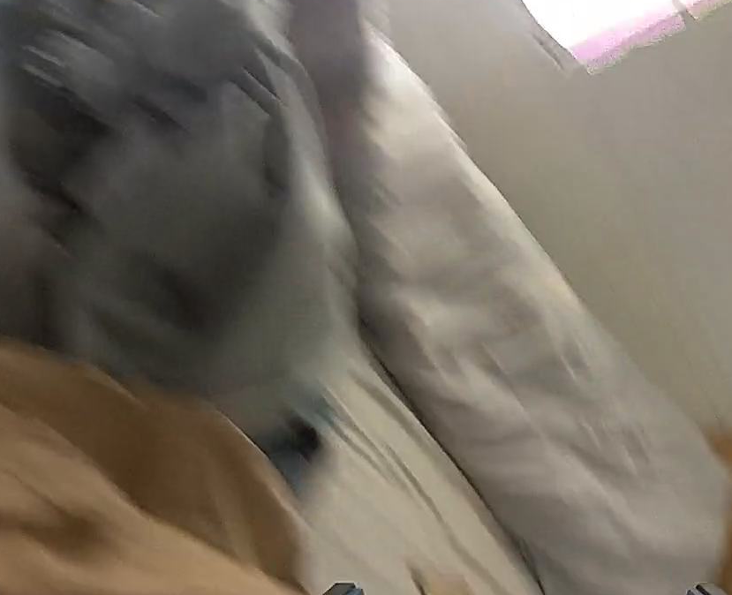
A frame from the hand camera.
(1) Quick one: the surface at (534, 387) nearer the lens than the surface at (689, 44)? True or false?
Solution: True.
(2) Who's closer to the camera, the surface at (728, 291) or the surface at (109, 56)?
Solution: surface at (109, 56)
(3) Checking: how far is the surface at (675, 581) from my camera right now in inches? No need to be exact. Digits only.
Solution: 36
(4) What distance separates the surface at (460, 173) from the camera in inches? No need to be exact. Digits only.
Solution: 40
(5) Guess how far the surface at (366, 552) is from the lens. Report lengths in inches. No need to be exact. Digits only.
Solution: 21
